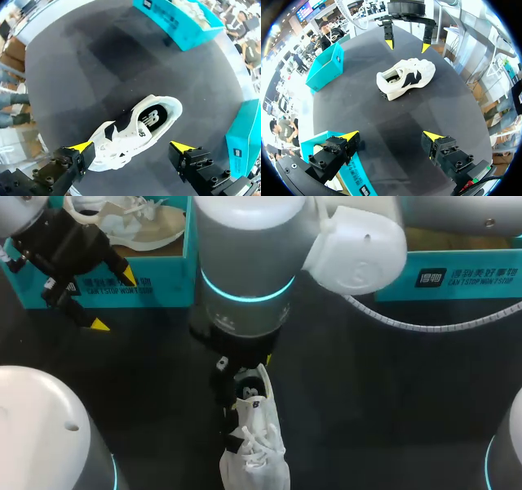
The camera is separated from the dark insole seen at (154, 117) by 25.1 cm.
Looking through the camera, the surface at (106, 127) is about 23.8 cm away.
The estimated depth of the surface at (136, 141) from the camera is 18.7 cm.
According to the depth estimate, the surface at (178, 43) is 33.8 cm from the camera.
